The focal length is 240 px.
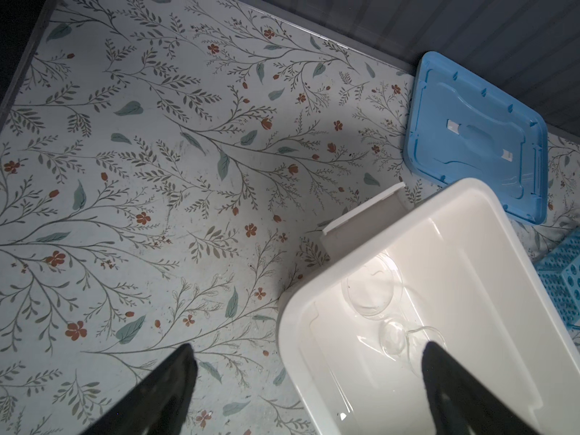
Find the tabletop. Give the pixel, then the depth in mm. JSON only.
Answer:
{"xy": [148, 169], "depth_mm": 322}

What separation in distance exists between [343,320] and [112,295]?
286 millimetres

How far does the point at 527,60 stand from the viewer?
426 millimetres

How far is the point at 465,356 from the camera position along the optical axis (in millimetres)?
317

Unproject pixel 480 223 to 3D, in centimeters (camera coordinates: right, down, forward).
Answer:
(18.8, 0.6, 22.6)

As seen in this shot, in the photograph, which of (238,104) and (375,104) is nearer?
(238,104)

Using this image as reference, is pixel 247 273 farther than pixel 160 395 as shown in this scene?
Yes

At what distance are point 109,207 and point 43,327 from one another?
0.130m

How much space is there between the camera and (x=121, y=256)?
0.300 meters

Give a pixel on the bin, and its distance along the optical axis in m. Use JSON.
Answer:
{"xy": [486, 241], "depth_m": 0.228}

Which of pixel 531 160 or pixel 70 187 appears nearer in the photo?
pixel 70 187

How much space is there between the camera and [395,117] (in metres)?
0.425

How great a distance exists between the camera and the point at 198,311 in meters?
0.306

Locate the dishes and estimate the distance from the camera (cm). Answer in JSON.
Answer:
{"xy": [371, 290], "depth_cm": 35.7}

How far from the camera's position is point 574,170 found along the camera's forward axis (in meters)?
0.515

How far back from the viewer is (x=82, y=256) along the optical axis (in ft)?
0.959

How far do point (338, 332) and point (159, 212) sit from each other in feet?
0.915

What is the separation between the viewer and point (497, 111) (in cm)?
48.1

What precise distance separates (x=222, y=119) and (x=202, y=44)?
0.370 feet

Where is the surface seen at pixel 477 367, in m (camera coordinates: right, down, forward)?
(0.248, 0.185, 0.303)
